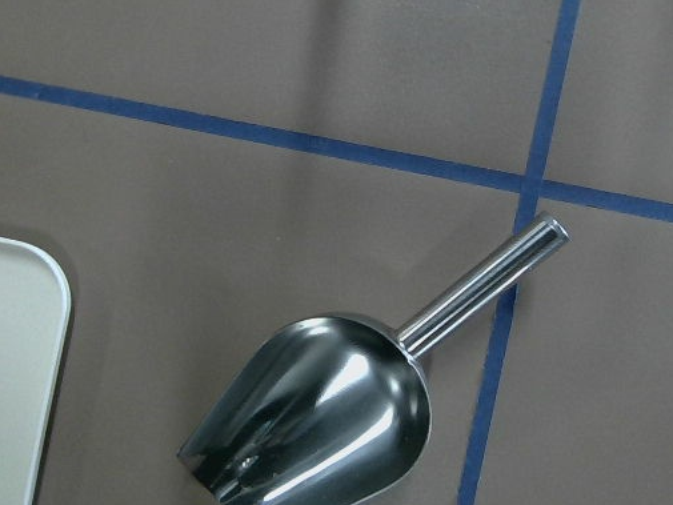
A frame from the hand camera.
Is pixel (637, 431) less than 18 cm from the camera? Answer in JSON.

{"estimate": false}

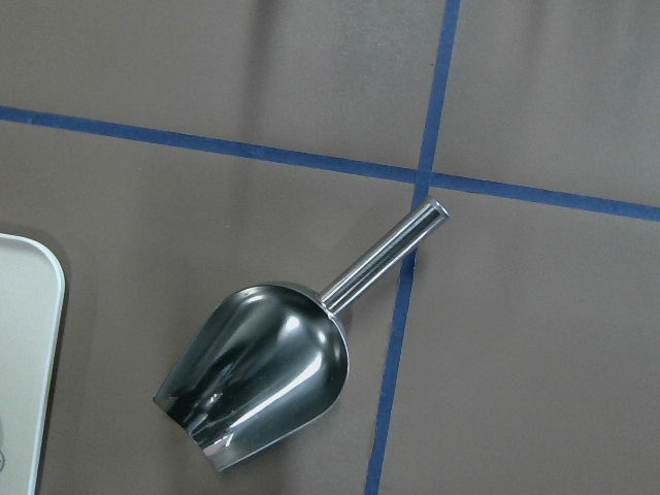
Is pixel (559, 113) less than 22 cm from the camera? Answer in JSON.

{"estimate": false}

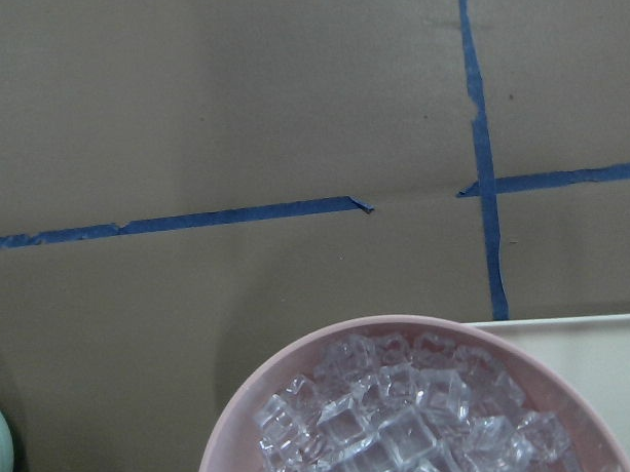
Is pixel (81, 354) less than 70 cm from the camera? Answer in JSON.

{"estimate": true}

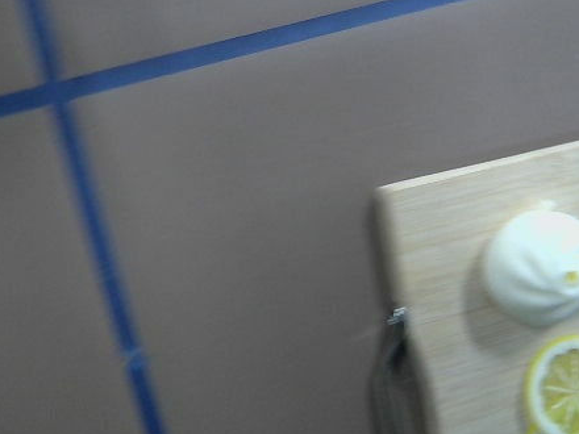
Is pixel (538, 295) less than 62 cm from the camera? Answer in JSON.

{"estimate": true}

